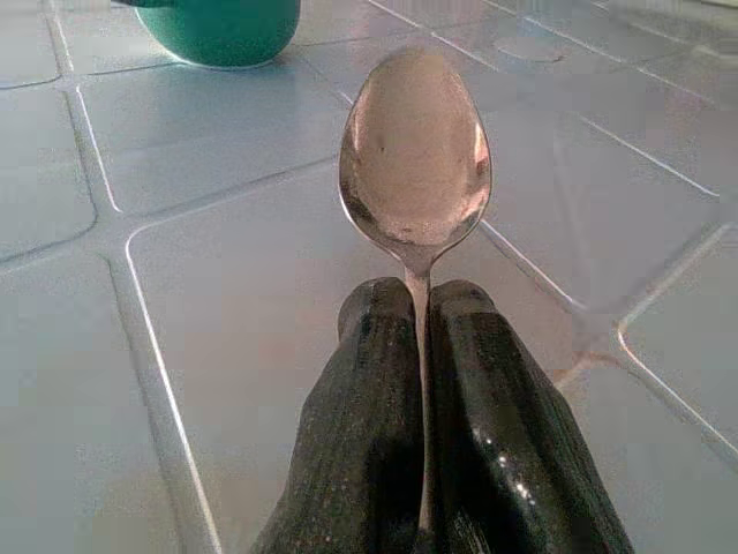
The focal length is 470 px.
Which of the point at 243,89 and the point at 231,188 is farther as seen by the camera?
the point at 243,89

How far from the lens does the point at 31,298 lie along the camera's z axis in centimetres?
11.4

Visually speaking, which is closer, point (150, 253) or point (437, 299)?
point (437, 299)

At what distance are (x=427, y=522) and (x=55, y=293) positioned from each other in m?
0.103

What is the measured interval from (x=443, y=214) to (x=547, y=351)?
0.046m

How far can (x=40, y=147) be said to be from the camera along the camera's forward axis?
15.9cm

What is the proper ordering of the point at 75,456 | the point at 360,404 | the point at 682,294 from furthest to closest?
the point at 682,294, the point at 75,456, the point at 360,404

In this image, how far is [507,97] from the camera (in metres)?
0.235

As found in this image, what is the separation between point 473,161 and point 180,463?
100 mm

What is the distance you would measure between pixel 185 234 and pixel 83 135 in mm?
69

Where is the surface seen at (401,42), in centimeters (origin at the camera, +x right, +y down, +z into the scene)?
(2.0, -13.6, 27.5)

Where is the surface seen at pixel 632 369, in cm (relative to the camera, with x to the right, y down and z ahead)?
(7.0, 2.6, 12.3)

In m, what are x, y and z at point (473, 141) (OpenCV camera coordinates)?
(0.028, -0.035, 0.126)

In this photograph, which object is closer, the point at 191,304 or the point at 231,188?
the point at 191,304

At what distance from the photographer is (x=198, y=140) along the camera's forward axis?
0.573ft

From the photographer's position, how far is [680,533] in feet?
0.305

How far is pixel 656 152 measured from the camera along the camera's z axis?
0.210m

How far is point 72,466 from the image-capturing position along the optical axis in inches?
3.47

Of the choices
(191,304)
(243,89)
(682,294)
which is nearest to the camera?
(191,304)

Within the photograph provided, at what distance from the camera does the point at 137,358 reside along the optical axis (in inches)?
4.18

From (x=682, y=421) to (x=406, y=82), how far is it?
0.364 feet

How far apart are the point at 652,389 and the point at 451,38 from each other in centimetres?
24.9

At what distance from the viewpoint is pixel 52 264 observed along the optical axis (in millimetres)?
123
